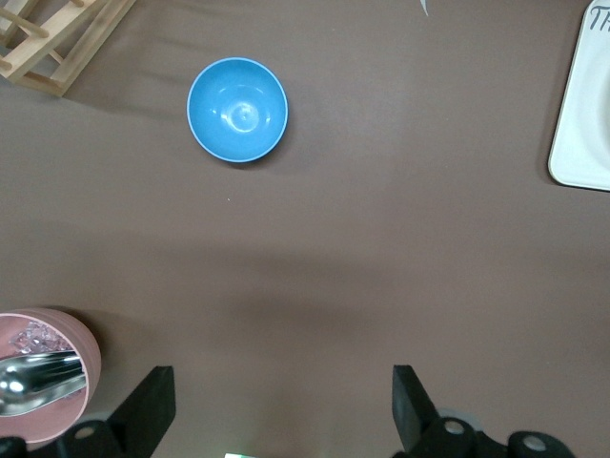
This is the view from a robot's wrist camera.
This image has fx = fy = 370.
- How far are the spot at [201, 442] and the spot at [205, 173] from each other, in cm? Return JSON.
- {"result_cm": 45.7}
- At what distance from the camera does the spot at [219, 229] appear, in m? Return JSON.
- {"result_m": 0.568}
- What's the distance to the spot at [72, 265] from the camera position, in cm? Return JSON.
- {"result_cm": 58.1}
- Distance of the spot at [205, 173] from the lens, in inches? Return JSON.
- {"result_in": 21.8}
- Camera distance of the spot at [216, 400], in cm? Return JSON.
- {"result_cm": 61.6}
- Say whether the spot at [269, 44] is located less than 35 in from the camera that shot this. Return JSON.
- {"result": true}
